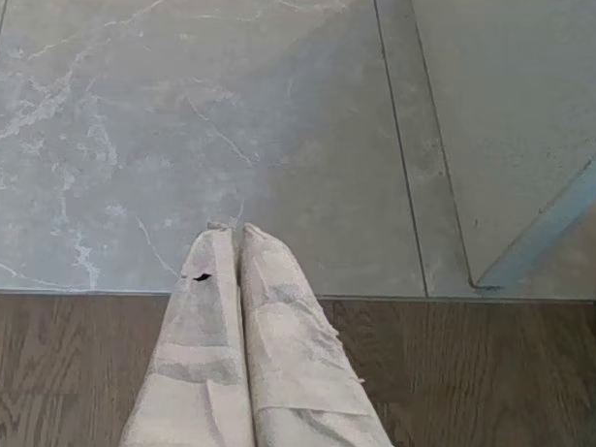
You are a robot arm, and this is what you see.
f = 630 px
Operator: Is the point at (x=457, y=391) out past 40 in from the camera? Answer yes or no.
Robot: No.
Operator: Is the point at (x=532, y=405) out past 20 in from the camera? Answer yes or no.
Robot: Yes.
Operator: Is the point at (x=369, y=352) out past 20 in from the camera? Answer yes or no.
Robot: Yes.
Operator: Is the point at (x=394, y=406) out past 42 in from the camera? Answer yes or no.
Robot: No.
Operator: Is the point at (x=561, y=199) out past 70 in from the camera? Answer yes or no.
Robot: No.
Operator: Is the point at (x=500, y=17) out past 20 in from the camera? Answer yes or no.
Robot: Yes.
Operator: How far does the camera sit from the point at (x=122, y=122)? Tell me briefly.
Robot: In this image, the depth of the point at (x=122, y=122) is roughly 35.7 in.
